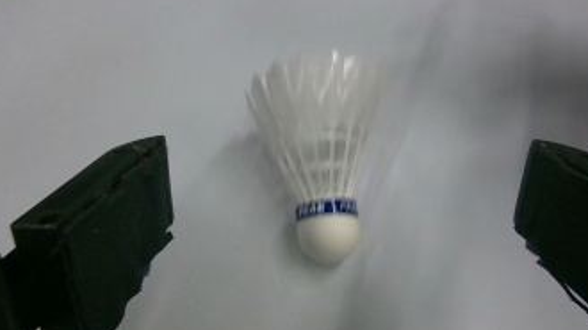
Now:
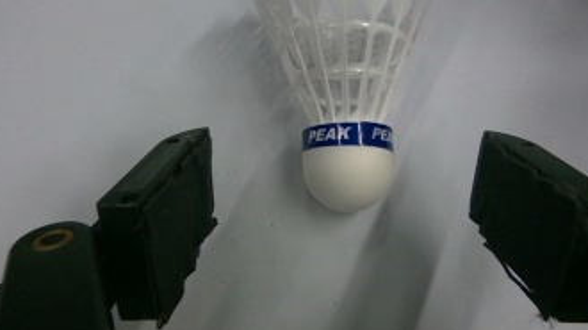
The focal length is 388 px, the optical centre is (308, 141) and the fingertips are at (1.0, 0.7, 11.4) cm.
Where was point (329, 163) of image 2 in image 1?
[314, 227]
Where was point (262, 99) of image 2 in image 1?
[266, 190]
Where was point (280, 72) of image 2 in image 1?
[277, 170]
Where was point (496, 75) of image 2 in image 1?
[435, 159]
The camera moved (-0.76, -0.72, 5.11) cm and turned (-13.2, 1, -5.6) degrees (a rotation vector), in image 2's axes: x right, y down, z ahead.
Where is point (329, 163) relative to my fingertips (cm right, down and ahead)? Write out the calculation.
Match in image 1: (314, 227)
Lens distortion: small
Without the rotation = (314, 227) rotated by (13.2, -1, 5.6) degrees = (303, 136)
Disparity in y = 136 - 163 = -27 px
Pixels from centre = 136 - 141 = -5 px
Depth = (focal length × move down - pixels from centre × move ahead) / disparity = (388 × (-0.72) - (-5) × 5.11) / (-27) = (-279.36 - (-25.55)) / (-27) = -253.81 / (-27) = 9.4 cm
Right of the camera = (x - centre x) × depth / focal length = (329 - 308) × 9.4 / 388 = 0.5 cm
Down from the camera = (y - centre y) × depth / focal length = (163 - 141) × 9.4 / 388 = 0.5 cm
Offset = (right, down, depth) - fingertips = (0.5, 0.5, 9.4) - (1.0, 0.7, 11.4) = (-0.5, -0.2, -2.0) cm
Between the fingers? yes
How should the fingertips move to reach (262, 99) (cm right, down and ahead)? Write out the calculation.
Match in image 1: (266, 190)
Lens distortion: small
Without the rotation = (266, 190) rotated by (13.2, -1, 5.6) degrees = (259, 96)
Disparity in x = 259 - 262 = -3 px, too small to triangulate
Depth ≈ 13.4 cm
Right of the camera = (x - centre x) × depth / focal length = (262 - 308) × 13.4 / 388 = -1.6 cm
Down from the camera = (y - centre y) × depth / focal length = (99 - 141) × 13.4 / 388 = -1.5 cm
Offset = (right, down, depth) - fingertips = (-1.6, -1.5, 13.4) - (1.0, 0.7, 11.4) = (-2.6, -2.2, 2.0) cm
Between the fingers? no
